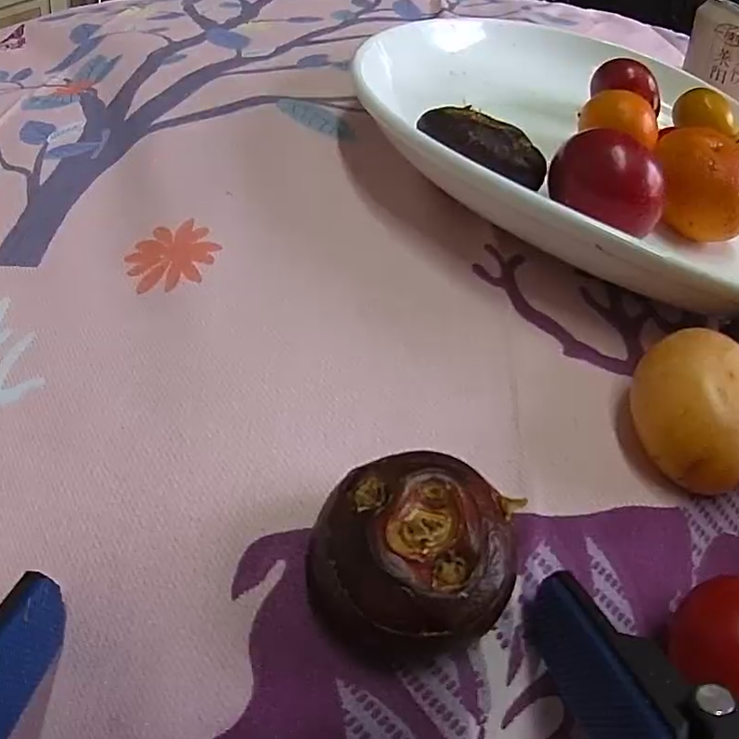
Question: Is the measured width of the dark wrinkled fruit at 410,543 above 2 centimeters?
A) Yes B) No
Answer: A)

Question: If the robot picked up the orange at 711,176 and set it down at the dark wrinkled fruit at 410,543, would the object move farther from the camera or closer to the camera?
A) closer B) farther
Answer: A)

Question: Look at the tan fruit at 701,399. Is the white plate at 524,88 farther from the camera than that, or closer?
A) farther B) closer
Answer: A)

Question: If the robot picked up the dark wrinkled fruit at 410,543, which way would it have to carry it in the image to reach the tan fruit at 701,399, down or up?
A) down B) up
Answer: B)

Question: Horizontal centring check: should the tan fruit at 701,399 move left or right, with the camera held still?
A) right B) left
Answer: B)

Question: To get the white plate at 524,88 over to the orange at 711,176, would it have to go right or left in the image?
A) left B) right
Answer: B)

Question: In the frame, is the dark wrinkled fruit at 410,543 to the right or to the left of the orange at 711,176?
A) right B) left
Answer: B)

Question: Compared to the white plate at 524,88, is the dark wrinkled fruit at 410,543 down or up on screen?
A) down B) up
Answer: A)

